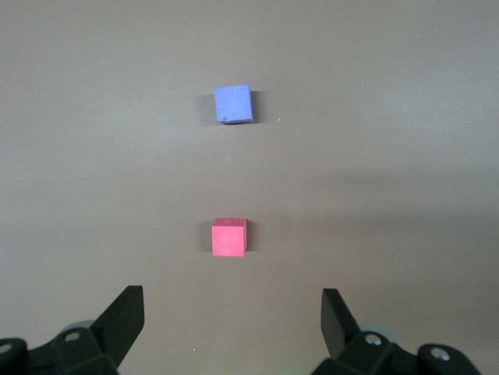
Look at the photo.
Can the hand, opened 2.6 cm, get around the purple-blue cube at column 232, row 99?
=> nope
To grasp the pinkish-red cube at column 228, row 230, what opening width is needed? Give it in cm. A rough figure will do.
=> 6
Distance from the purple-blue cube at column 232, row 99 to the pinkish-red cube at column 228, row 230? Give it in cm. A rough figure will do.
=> 24
